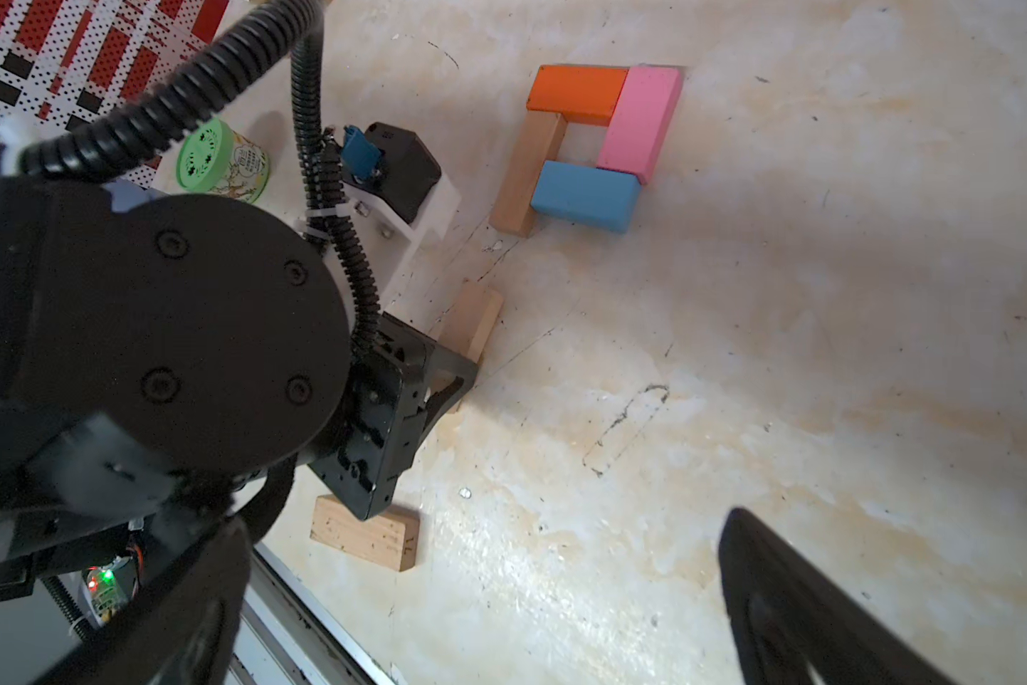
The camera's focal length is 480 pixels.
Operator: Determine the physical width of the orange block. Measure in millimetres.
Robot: 33 mm
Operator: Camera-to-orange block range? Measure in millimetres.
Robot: 295 mm
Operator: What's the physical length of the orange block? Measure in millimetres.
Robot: 58 mm
